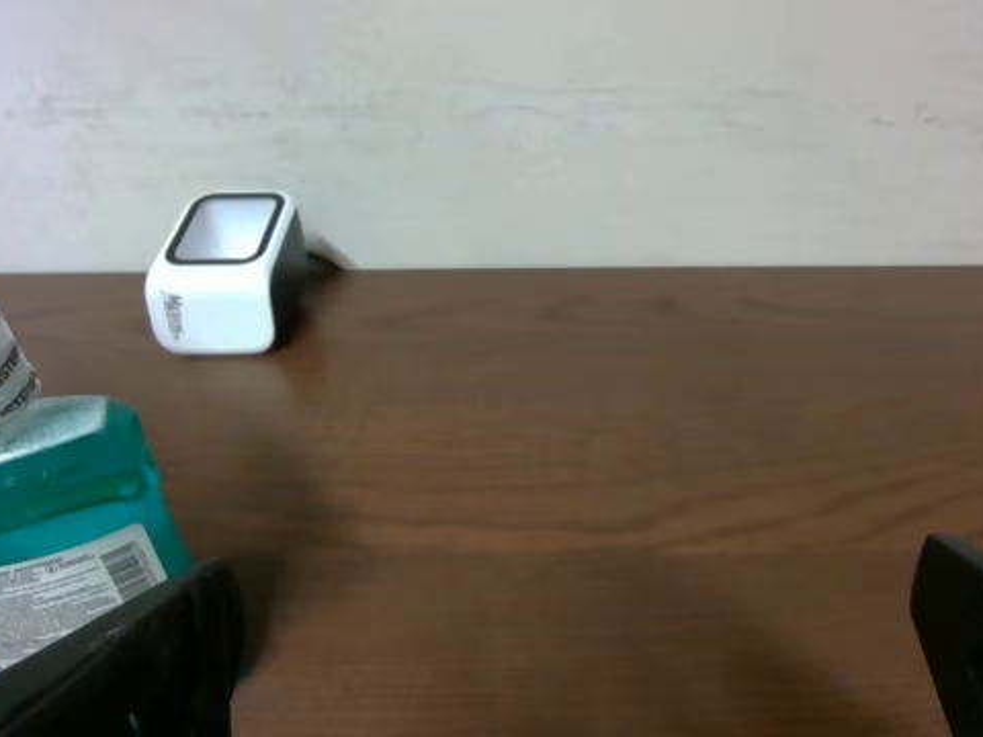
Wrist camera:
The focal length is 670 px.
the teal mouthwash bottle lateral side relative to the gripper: left
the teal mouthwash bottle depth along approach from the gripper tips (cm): 7.7
